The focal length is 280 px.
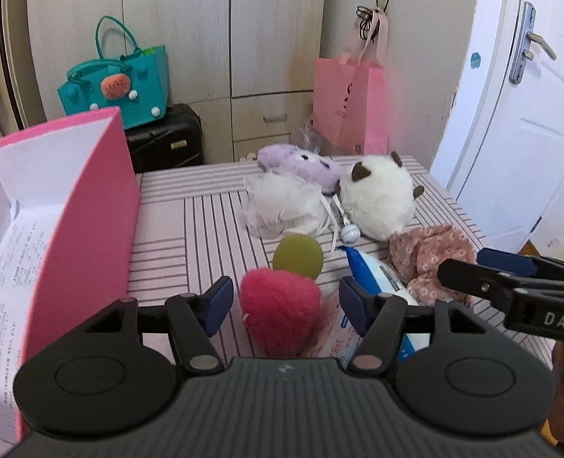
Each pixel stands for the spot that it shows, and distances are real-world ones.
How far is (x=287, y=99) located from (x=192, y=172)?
82.2cm

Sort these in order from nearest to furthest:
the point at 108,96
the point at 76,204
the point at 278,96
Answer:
the point at 76,204 → the point at 108,96 → the point at 278,96

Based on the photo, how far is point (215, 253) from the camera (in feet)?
0.803

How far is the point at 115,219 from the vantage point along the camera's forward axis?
197 millimetres

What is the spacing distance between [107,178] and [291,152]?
19.6 centimetres

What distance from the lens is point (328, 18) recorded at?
0.802 metres

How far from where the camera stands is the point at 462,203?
670 millimetres

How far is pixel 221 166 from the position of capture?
341 mm

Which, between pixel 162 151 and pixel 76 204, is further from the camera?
pixel 162 151

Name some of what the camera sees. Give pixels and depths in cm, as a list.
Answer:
- black suitcase [165, 140]: 71.8 cm
- pink paper bag [351, 106]: 69.4 cm
- open pink box [94, 210]: 15.4 cm
- striped table [191, 225]: 26.5 cm
- white round plush [377, 196]: 23.9 cm
- teal bag [120, 84]: 55.3 cm

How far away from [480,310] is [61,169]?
1.500ft

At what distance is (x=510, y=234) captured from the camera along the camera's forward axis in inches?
35.64

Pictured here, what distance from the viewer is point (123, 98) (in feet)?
1.983

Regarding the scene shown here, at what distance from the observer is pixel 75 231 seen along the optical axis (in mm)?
125

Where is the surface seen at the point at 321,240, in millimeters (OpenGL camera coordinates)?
(38, -11, -265)

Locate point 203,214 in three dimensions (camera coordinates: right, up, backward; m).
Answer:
(-0.081, 0.014, -0.278)

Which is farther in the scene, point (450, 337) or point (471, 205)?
point (471, 205)

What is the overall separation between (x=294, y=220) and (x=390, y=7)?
0.691 metres
